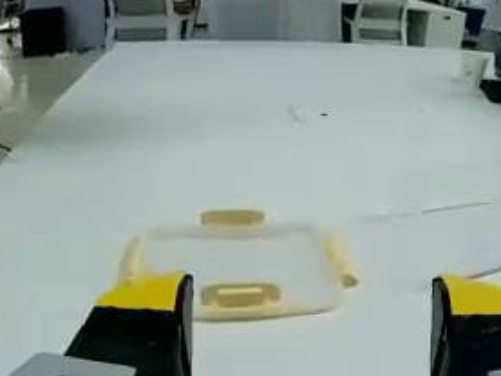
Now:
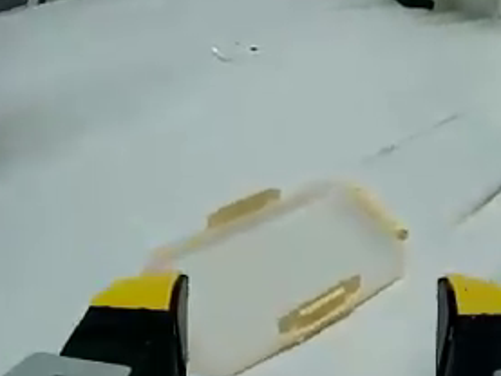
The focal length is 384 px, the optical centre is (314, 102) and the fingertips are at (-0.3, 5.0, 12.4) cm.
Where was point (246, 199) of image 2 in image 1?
[236, 211]
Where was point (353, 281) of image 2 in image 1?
[271, 288]
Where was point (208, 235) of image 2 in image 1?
[198, 230]
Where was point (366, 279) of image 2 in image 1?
[289, 296]
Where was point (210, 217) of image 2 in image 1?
[203, 215]
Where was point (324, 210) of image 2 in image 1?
[300, 243]
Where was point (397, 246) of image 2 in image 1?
[338, 288]
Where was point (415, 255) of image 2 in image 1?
[354, 301]
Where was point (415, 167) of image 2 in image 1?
[406, 235]
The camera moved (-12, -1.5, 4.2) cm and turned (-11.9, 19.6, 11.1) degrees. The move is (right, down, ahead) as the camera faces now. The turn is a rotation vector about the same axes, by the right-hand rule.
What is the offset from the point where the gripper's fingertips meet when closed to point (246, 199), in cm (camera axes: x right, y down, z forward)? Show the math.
Same point in image 1: (236, 211)
Lens distortion: small
Without the rotation = (236, 211) rotated by (11.9, -19.6, -11.1) degrees = (108, 164)
Shift in x = 108 - 246 = -138 px
Pixels from centre = 108 - 314 = -206 px
Depth = (focal length × move right - pixels from centre × move ahead) / shift = (384 × (-12) - (-206) × 4.2) / (-138) = (-4608 - (-865.2)) / (-138) = -3742.8 / (-138) = 27.1 cm
Right of the camera ≈ -5.0 cm
Down from the camera ≈ 7.1 cm
From the fingertips = (right, down, depth) - fingertips = (-5.0, 7.1, 27.1) - (-0.3, 5.0, 12.4) = (-4.7, 2.1, 14.7) cm
Between the fingers? no
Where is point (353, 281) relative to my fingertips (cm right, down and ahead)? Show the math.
Same point in image 1: (271, 288)
Lens distortion: noticeable, but triangulation still works here
Without the rotation = (271, 288) rotated by (11.9, -19.6, -11.1) degrees = (168, 226)
Shift in x = 168 - 353 = -185 px
Pixels from centre = 168 - 314 = -146 px
Depth = (focal length × move right - pixels from centre × move ahead) / shift = (384 × (-12) - (-146) × 4.2) / (-185) = (-4608 - (-613.2)) / (-185) = -3994.8 / (-185) = 21.6 cm
Right of the camera ≈ 2.4 cm
Down from the camera ≈ 10.9 cm
From the fingertips = (right, down, depth) - fingertips = (2.4, 10.9, 21.6) - (-0.3, 5.0, 12.4) = (2.7, 5.9, 9.2) cm
Between the fingers? no
